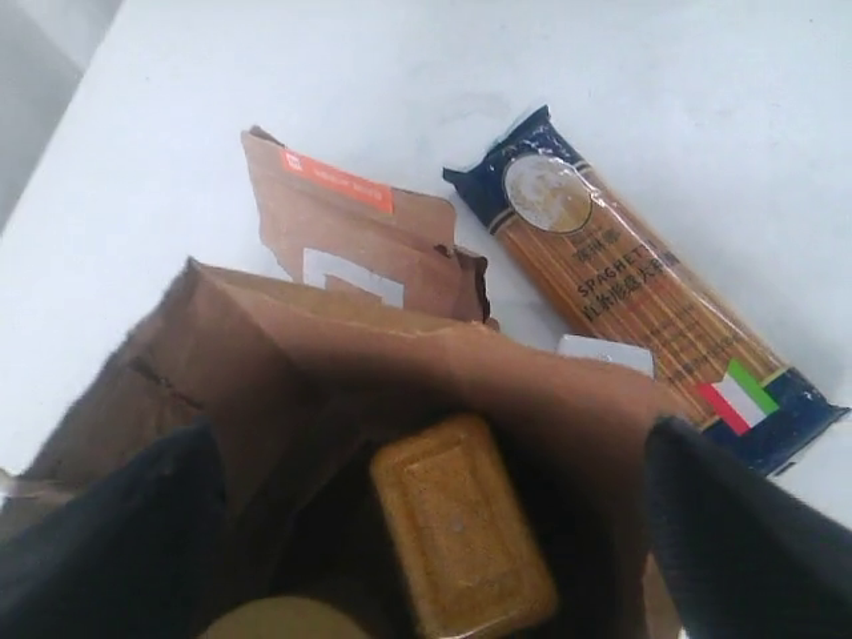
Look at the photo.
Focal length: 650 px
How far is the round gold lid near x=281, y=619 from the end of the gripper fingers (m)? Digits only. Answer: 0.161
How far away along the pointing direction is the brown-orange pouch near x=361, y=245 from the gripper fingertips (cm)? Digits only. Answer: 23.1
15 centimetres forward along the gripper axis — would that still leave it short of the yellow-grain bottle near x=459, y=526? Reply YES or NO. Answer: NO.
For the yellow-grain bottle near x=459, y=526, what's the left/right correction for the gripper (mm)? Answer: right 12
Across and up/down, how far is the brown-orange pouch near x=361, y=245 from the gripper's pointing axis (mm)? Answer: left 35; down 27
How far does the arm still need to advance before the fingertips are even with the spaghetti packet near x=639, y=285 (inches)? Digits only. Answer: 11.5
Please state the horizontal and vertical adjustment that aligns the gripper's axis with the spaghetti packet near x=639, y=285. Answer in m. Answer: right 0.136; down 0.073
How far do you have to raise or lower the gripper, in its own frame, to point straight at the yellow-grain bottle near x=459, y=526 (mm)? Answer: down 101
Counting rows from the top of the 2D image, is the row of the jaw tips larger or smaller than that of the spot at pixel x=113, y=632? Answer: Smaller.
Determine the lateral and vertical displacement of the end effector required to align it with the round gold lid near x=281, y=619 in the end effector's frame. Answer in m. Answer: left 0.054; down 0.126
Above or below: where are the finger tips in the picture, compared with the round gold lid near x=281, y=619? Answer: Above.
